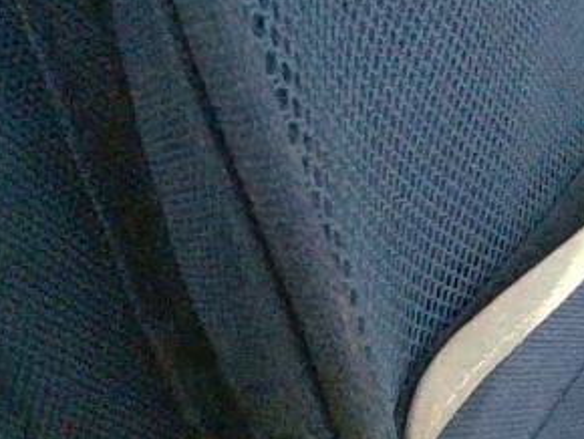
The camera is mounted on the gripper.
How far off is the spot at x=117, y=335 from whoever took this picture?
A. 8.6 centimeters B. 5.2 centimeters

A

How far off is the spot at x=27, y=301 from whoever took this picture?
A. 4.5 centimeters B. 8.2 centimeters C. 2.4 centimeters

B

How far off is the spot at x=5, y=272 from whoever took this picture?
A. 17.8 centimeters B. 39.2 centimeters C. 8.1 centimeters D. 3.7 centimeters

C

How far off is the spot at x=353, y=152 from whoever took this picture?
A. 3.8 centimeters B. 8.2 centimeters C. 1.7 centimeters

B

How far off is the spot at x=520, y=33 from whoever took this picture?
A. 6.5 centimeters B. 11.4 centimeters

B

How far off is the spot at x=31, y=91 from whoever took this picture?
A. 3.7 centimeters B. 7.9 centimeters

B

